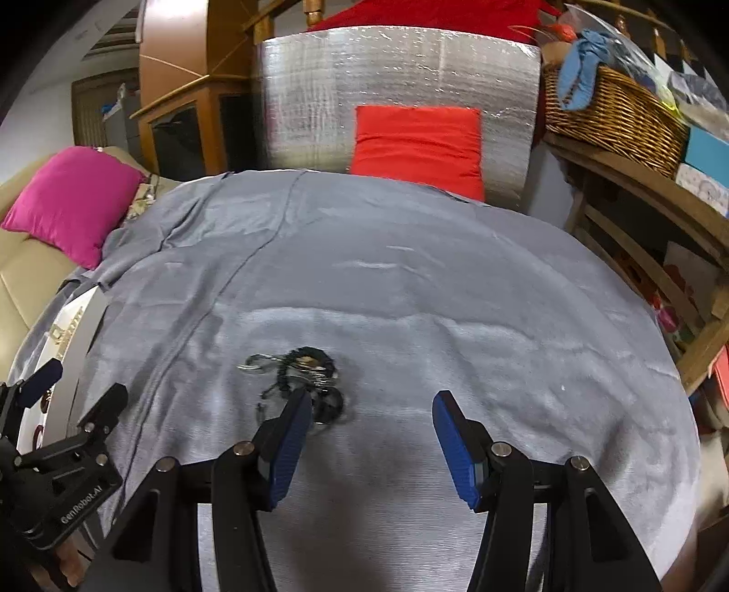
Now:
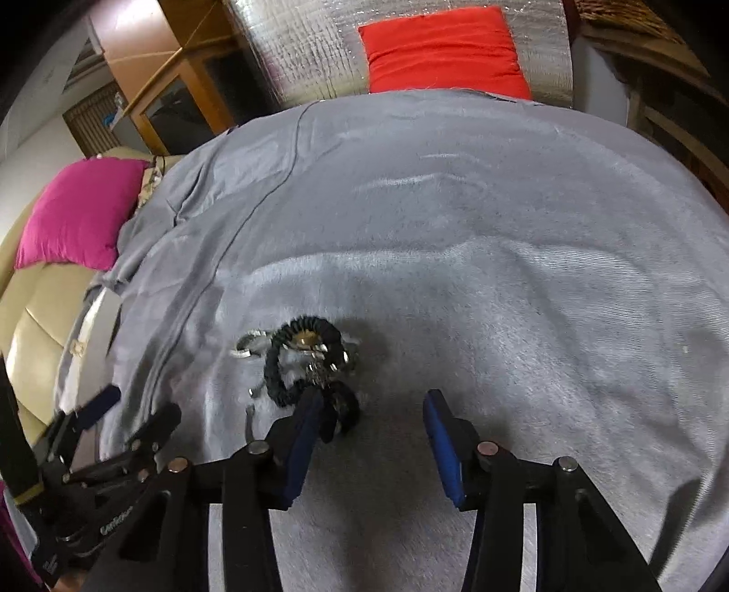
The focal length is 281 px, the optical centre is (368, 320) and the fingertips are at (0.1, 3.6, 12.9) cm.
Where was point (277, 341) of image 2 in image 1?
[285, 362]
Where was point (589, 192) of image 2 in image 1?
[506, 287]
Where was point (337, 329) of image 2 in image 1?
[331, 358]
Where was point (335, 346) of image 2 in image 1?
[331, 367]
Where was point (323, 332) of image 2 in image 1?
[320, 358]
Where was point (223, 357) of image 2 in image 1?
[229, 370]
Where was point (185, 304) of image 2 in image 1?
[188, 323]
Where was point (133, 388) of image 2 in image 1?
[135, 385]
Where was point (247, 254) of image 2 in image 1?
[244, 296]
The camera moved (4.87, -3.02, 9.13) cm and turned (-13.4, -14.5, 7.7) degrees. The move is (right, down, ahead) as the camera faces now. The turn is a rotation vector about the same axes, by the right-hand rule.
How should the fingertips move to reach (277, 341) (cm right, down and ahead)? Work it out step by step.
Match in image 1: (285, 362)
Lens distortion: small
With the camera's turn undone = (285, 362) rotated by (13.4, 14.5, -7.7) degrees = (361, 301)
Parallax in x = 361 - 277 = 84 px
Pixels from centre = 361 - 368 = -7 px
Depth = (focal length * move right - pixels from centre * move ahead) / parallax = (281 * 4.87 - (-7) * 9.13) / 84 = (1368.47 - (-63.91)) / 84 = 1432.38 / 84 = 17.1 cm
Right of the camera: about -5.7 cm
Down from the camera: about 1.3 cm
From the fingertips = (right, down, depth) - fingertips = (-5.7, 1.3, 17.1) - (0.1, 3.6, 12.9) = (-5.8, -2.3, 4.2) cm
Would the fingertips close on that exact spot? no
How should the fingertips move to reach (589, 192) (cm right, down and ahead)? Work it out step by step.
Match in image 1: (506, 287)
Lens distortion: too large to triangulate
Depth by eye: about 18.4 cm
Right of the camera: about 21.1 cm
Down from the camera: about -12.2 cm
From the fingertips = (right, down, depth) - fingertips = (21.1, -12.2, 18.4) - (0.1, 3.6, 12.9) = (21.0, -15.8, 5.5) cm
Would the fingertips close on that exact spot? no
